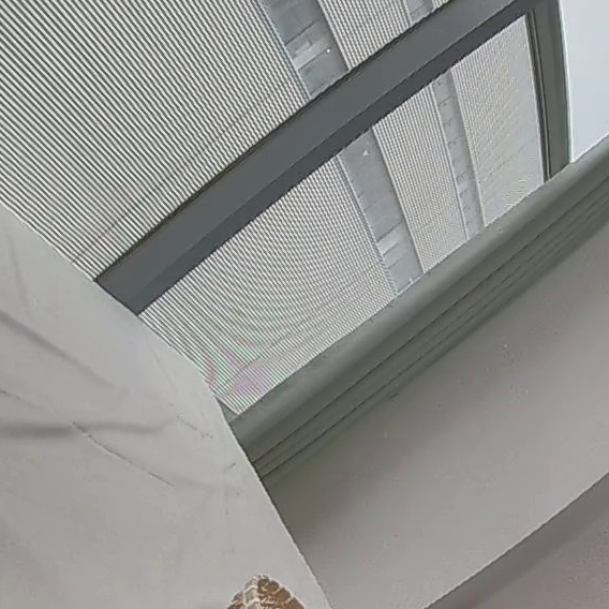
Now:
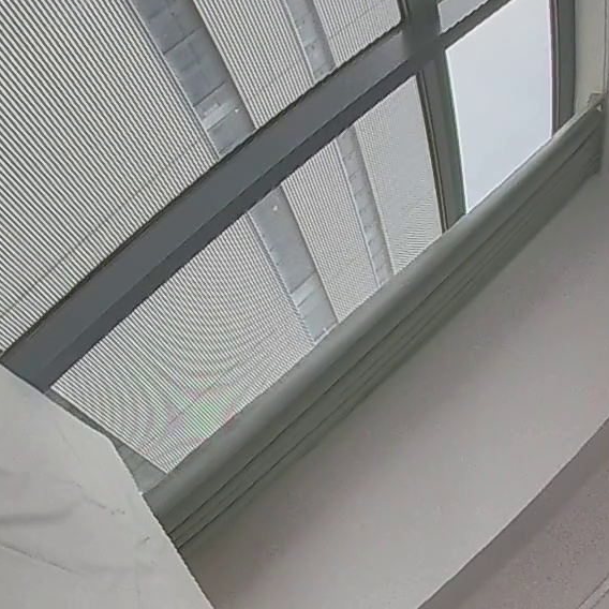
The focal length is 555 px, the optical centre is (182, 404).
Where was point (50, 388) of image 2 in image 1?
[139, 316]
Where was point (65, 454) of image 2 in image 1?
[159, 374]
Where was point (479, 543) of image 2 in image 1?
[559, 503]
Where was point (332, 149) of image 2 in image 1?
[428, 94]
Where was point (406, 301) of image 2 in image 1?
[505, 249]
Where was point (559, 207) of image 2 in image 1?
out of view
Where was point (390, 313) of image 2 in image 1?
[488, 260]
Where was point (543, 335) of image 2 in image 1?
out of view
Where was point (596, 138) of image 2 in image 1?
out of view
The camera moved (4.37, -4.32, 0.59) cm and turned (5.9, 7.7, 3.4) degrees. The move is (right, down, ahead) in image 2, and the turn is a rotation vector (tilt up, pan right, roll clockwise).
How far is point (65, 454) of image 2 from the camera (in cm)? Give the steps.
Match in image 1: (159, 374)
Lens distortion: small
Corrected for the turn = (159, 374) rotated by (-5.9, -7.7, -3.4) degrees = (83, 435)
Disparity in y = 435 - 454 = -19 px
Pixels from centre = 435 - 404 = 31 px
Depth = (focal length * move down - pixels from centre * move ahead) / disparity = (555 * (-4.32) - 31 * 0.59) / (-19) = (-2397.6 - 18.29) / (-19) = -2415.89 / (-19) = 127.2 cm
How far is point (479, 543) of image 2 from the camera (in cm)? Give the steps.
Match in image 1: (559, 503)
Lens distortion: too large to triangulate
Depth: about 187.1 cm
